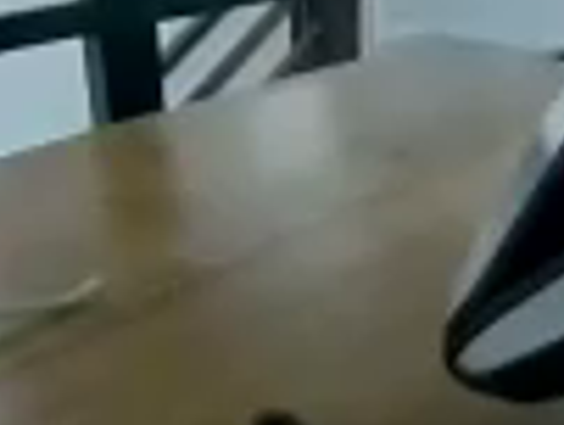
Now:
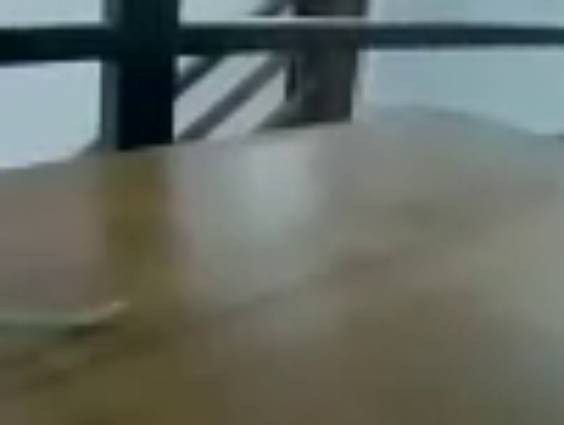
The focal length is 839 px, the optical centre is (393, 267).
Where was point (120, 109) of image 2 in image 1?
[106, 82]
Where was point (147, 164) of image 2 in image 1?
[135, 135]
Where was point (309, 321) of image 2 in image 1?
[295, 271]
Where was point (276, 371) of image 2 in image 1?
[259, 326]
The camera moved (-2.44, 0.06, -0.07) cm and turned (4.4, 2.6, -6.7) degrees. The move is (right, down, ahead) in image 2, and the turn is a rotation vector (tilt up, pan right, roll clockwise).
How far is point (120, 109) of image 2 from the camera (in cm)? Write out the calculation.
Same point in image 1: (106, 82)
Lens distortion: too large to triangulate
Depth ≈ 69.3 cm
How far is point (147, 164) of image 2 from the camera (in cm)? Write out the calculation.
Same point in image 1: (135, 135)
Lens distortion: too large to triangulate
Depth ≈ 51.6 cm
